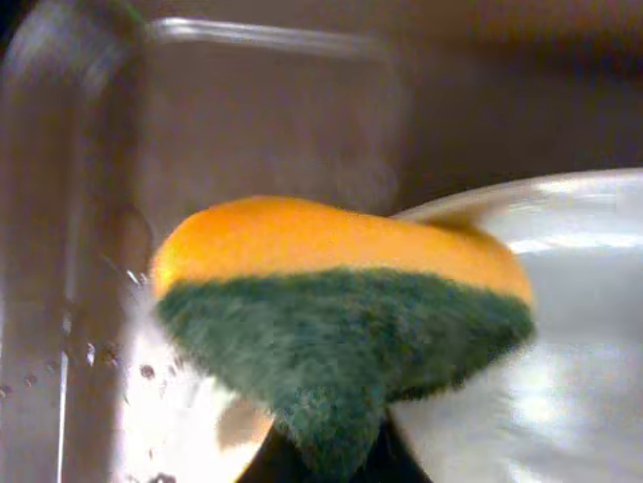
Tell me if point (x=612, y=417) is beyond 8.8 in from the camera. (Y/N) N
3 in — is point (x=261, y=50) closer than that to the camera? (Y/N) N
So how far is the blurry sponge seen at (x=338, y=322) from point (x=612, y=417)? 3 in
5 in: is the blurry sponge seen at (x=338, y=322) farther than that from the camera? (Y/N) N
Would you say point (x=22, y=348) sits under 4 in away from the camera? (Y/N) N
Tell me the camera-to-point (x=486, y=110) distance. 4 in
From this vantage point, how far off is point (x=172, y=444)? 5 in
